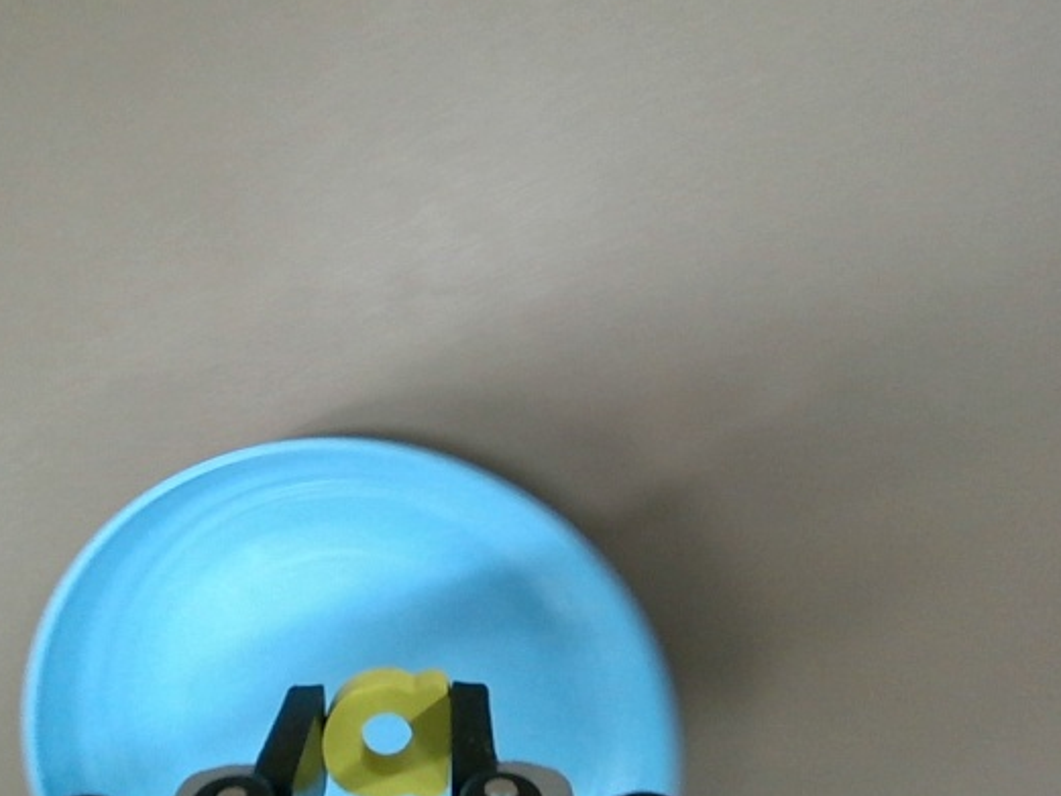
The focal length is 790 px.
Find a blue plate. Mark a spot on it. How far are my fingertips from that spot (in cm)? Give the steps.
Where the fingertips would meet: pixel (384, 730), depth ≈ 16.4 cm
Blue plate: pixel (316, 560), depth ≈ 24.5 cm
Forward = object depth - fingertip depth = 24.5 - 16.4 = 8.1 cm
Right of the fingertips ≈ -2.6 cm
Down from the fingertips ≈ -2.2 cm
Total distance = √(forward² + right² + down²) = √(8.1² + (-2.6)² + (-2.2)²) = 8.8 cm
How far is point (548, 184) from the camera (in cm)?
23.1
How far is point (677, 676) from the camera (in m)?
0.248
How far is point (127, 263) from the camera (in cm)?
24.3
